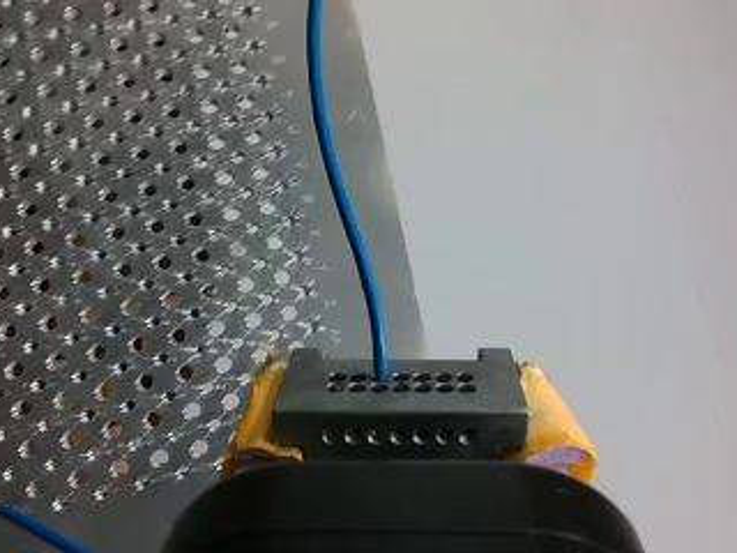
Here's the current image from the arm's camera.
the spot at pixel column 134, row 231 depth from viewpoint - 37 cm.
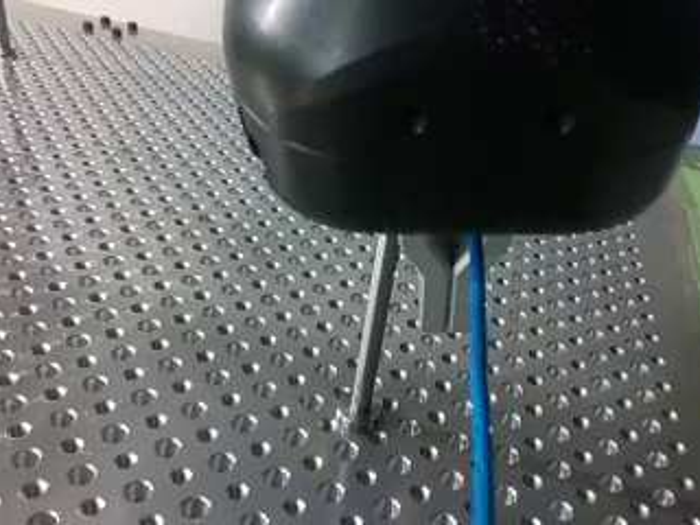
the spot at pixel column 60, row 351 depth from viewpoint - 28 cm.
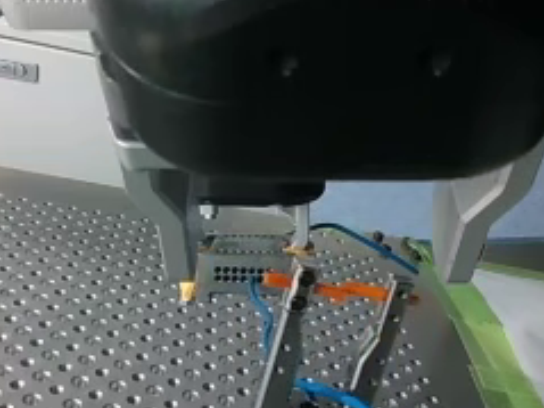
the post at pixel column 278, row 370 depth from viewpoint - 18 cm.
